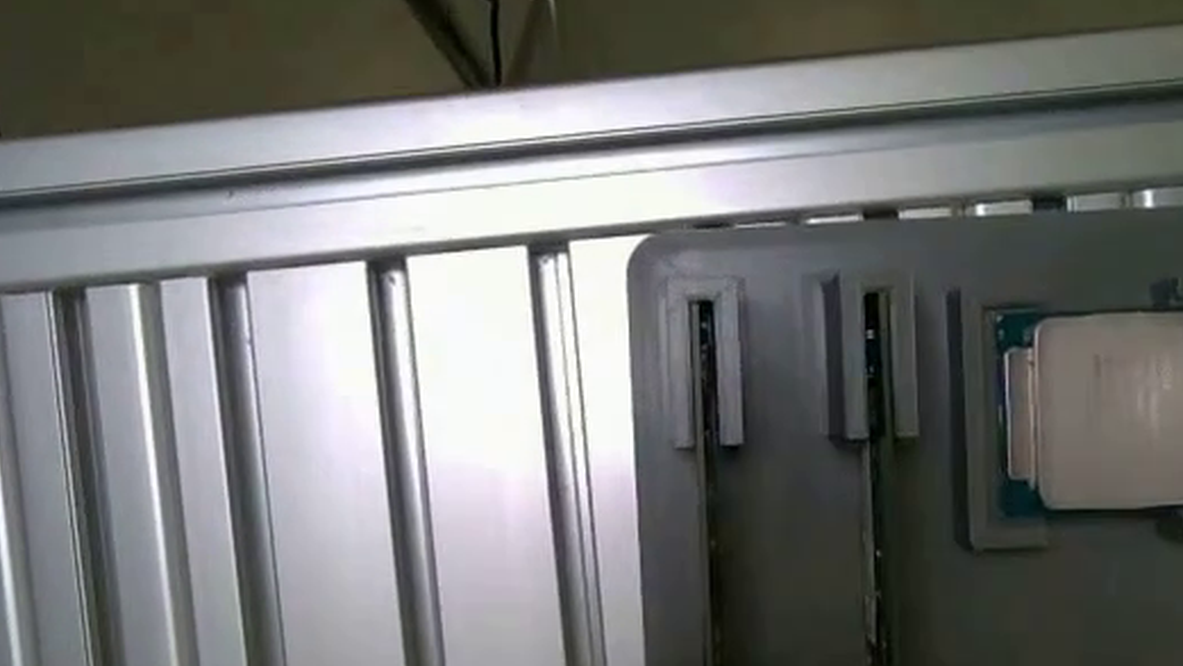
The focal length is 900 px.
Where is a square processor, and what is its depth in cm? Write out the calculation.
Position in the image: (1116, 398)
Opposite edges: (1113, 313), (1119, 510)
Size in the image = sqrt((1119 - 1113)^2 + (510 - 313)^2) = 197 px
Physical size ≈ 4.2 cm
Depth = focal length * physical size / size in the image = 900 * 4.2 / 197 = 19.2 cm
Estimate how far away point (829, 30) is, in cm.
107.3
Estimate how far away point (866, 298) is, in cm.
18.6
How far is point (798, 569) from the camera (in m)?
0.20
